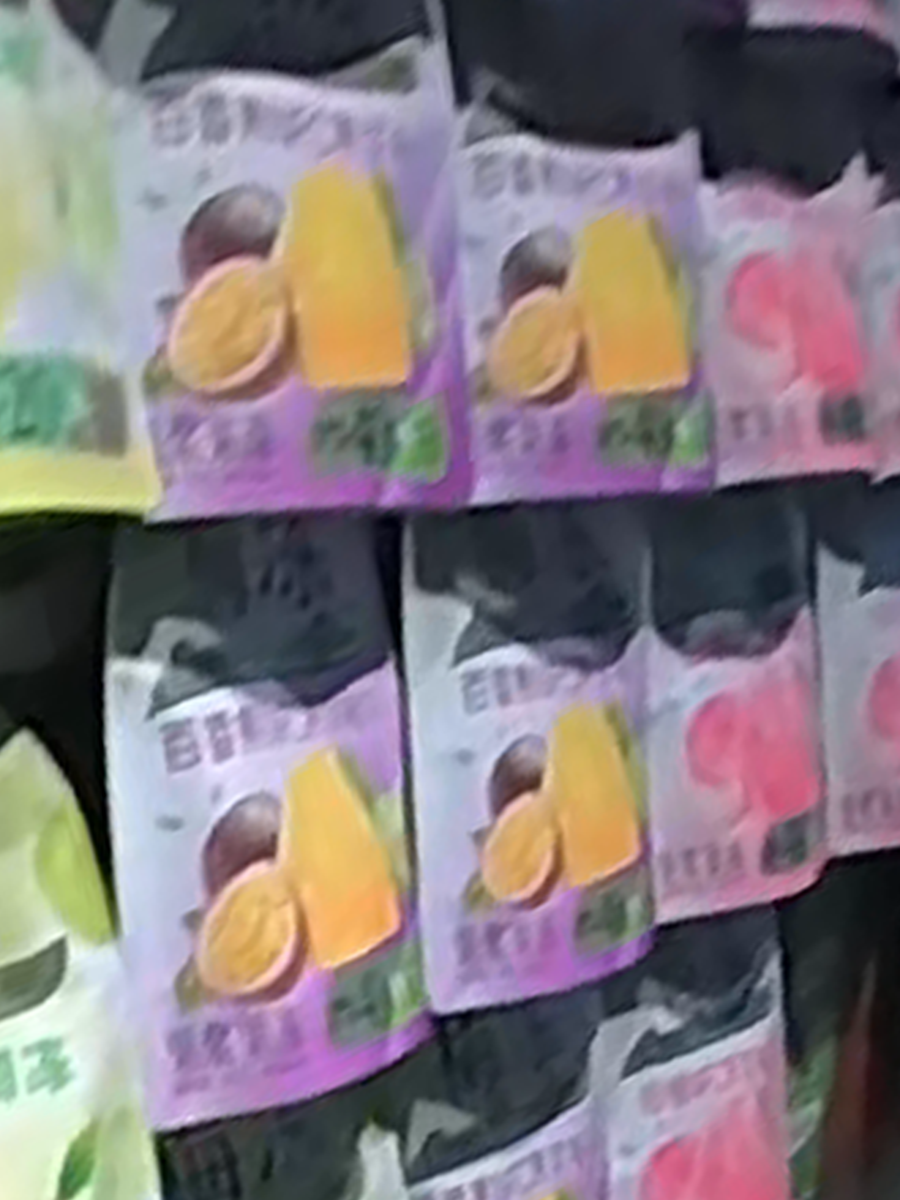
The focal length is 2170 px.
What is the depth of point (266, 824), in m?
0.51
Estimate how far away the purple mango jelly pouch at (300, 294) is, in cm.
50.7
